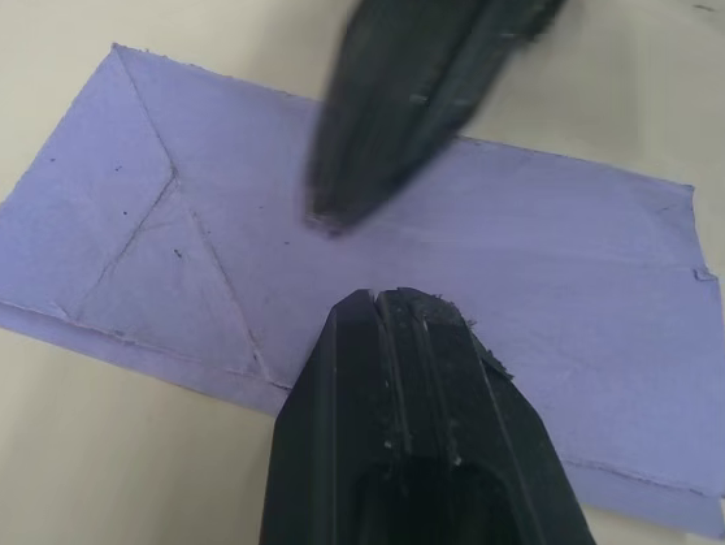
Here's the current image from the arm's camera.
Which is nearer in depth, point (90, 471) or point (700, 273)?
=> point (90, 471)
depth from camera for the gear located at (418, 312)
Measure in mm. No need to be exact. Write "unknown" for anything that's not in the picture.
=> unknown
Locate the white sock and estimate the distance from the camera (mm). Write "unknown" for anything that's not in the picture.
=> unknown
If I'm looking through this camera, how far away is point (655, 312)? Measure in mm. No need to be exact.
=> 103 mm
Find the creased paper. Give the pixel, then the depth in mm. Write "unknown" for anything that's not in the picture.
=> (127, 229), 98 mm
